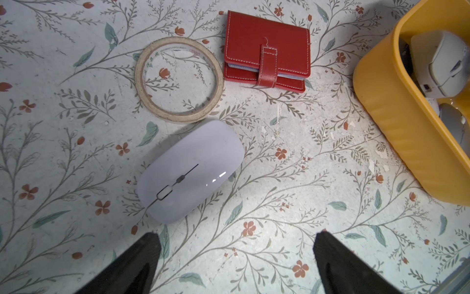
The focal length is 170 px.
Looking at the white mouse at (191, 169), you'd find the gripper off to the right in this shot.
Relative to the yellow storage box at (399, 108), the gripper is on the left.
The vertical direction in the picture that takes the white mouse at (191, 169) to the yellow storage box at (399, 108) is up.
